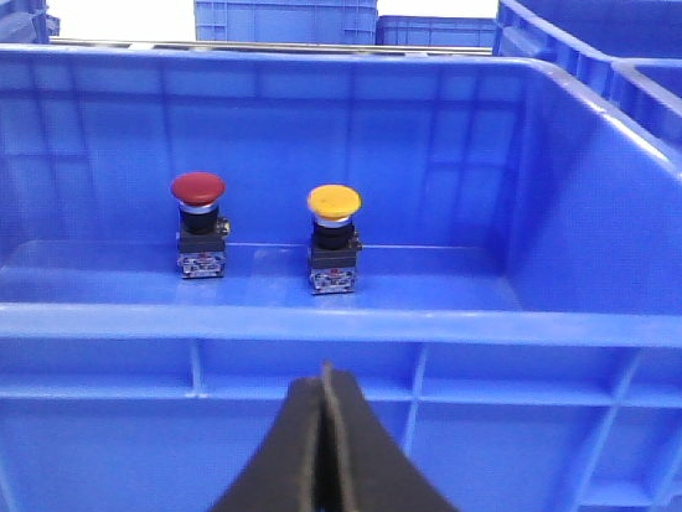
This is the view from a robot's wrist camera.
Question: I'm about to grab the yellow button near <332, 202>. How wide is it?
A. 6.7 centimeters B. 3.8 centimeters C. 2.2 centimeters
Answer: B.

